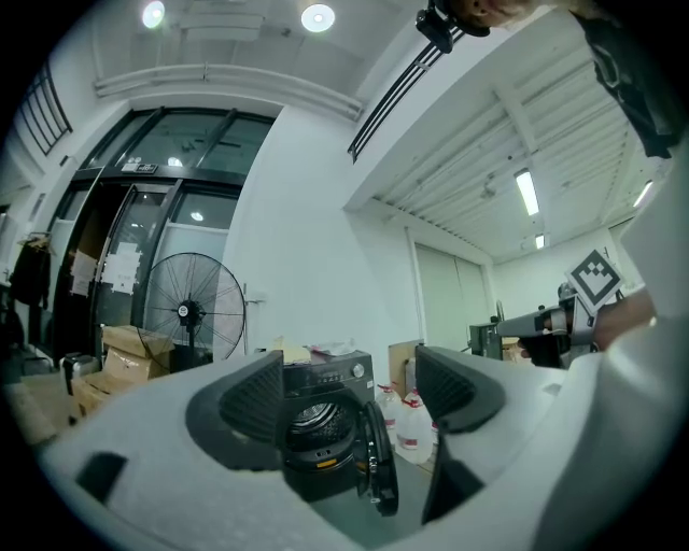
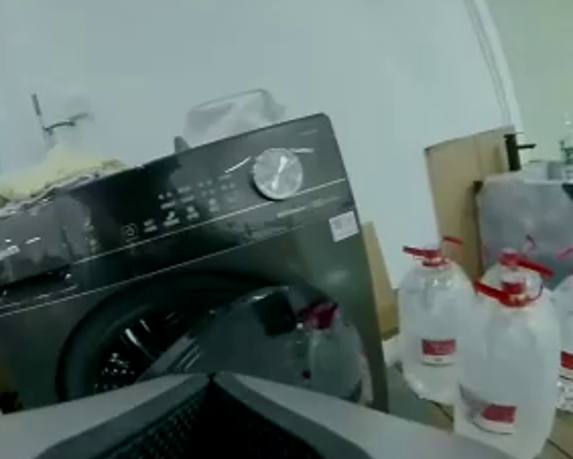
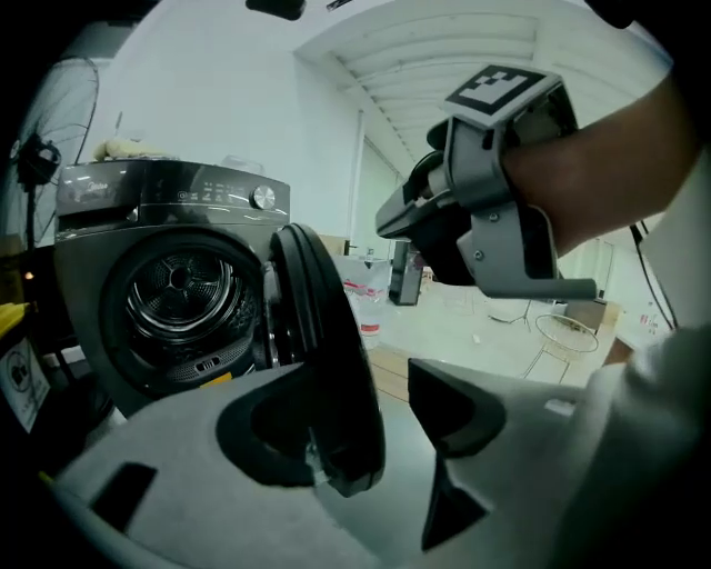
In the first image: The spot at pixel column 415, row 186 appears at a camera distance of 6 feet.
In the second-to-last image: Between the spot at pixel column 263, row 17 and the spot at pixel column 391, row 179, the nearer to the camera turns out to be the spot at pixel column 263, row 17.
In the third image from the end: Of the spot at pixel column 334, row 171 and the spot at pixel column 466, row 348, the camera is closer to the spot at pixel column 334, row 171.
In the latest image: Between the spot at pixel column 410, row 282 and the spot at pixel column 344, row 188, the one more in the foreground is the spot at pixel column 344, row 188.
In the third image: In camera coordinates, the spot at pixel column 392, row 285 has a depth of 9 feet.
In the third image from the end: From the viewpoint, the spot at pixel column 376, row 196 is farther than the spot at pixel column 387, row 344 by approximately 1 foot.
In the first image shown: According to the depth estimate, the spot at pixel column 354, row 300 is 6 feet from the camera.
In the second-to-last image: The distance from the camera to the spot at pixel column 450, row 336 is 3 feet.
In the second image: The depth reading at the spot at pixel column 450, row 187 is 4 feet.
